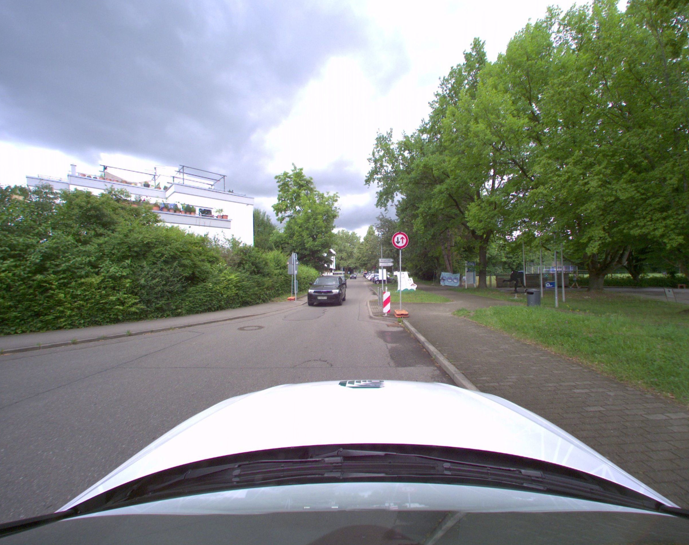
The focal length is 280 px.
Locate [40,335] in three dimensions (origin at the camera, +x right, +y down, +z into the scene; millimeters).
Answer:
(-7728, 1576, 7436)

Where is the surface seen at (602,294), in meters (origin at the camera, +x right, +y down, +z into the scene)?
(17.54, 1.46, 17.94)

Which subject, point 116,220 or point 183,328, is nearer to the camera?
point 183,328

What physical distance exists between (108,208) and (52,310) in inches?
156

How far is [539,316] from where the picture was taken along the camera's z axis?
6880mm

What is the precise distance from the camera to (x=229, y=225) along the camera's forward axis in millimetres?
20472

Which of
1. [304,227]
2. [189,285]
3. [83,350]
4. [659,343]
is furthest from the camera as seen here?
[304,227]

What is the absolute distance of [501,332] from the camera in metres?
6.18

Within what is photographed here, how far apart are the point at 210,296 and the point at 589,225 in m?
16.9

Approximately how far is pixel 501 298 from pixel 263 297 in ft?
50.7

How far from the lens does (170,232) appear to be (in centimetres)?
1116

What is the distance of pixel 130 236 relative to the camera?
9673 mm

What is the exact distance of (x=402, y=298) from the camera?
1752 centimetres

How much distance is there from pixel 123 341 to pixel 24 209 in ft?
17.0

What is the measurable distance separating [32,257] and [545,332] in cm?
1251

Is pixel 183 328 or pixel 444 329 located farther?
pixel 183 328

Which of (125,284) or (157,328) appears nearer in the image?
(157,328)

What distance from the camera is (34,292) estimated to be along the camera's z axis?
766 centimetres

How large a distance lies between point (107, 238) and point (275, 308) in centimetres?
667

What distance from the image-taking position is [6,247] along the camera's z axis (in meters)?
7.59

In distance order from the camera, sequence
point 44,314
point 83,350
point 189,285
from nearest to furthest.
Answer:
1. point 83,350
2. point 44,314
3. point 189,285

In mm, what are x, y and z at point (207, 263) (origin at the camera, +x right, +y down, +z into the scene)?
(-6214, -419, 12962)

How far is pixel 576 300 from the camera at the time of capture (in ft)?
52.6
